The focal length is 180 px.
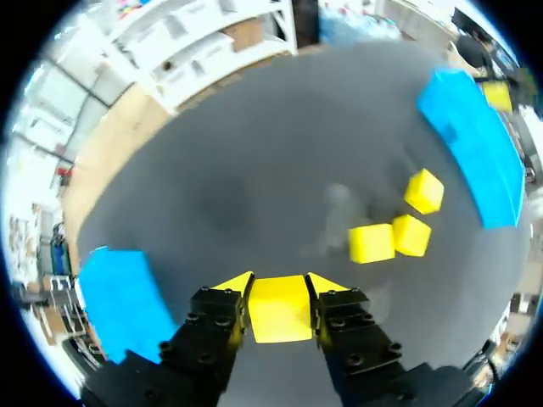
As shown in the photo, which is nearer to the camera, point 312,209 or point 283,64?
point 312,209

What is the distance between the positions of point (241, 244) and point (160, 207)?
121 millimetres

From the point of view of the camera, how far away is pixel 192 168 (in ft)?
0.643

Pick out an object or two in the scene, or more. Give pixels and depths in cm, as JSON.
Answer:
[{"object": "cube", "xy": [279, 309], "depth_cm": 9.3}]

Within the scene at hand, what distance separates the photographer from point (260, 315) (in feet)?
0.304

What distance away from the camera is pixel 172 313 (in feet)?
0.551

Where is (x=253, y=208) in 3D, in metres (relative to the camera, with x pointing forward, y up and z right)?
(0.179, -0.001, -0.027)

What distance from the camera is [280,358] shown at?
14.8cm

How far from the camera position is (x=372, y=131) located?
0.587ft

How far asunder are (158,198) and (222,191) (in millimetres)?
98

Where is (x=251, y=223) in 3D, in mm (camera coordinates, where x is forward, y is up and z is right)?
(177, -16, -28)

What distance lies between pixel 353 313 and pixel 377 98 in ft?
0.829

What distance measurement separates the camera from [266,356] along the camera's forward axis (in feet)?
0.491

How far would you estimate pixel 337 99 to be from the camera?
191mm

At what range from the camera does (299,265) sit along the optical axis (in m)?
0.166

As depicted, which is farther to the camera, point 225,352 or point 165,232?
point 165,232

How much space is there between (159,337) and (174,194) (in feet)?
0.591

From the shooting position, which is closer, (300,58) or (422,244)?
(422,244)
